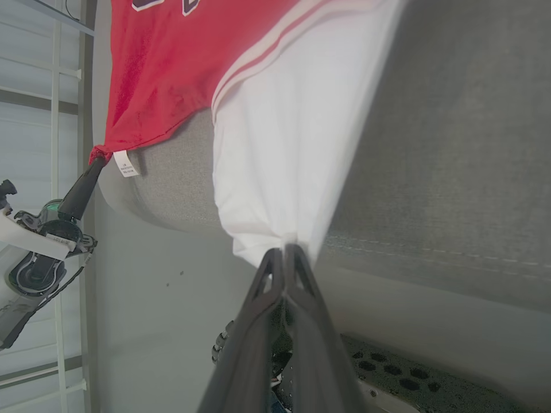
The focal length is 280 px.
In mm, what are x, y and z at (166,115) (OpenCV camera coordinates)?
(-93, -78, 245)

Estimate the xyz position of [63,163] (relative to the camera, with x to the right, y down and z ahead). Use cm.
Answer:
(-135.0, -27.2, 180.8)

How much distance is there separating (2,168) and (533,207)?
2.305 meters

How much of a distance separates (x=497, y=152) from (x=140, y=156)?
0.318 metres

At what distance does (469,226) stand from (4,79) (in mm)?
2207

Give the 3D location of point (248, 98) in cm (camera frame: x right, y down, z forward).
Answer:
(-1.4, -5.7, 15.0)

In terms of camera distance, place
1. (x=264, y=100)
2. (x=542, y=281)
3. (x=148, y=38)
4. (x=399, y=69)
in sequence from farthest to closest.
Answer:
(x=148, y=38)
(x=264, y=100)
(x=399, y=69)
(x=542, y=281)

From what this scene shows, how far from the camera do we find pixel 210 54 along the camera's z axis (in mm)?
190

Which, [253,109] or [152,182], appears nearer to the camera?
[253,109]

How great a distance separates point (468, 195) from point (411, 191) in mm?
21

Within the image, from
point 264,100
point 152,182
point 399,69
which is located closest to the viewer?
point 399,69

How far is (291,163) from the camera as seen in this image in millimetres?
127

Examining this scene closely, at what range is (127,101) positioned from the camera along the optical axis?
306 mm

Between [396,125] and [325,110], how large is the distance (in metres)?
0.030

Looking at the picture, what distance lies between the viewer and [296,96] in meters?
0.126

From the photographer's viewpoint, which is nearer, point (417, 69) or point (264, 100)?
point (417, 69)

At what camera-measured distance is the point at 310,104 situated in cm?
11.9

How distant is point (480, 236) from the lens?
0.101m

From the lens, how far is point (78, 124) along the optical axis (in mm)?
1779

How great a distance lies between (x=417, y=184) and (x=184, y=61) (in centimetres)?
19.0

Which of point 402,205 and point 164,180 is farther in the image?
point 164,180

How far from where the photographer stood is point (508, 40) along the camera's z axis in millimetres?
86

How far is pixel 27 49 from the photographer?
1.514 metres
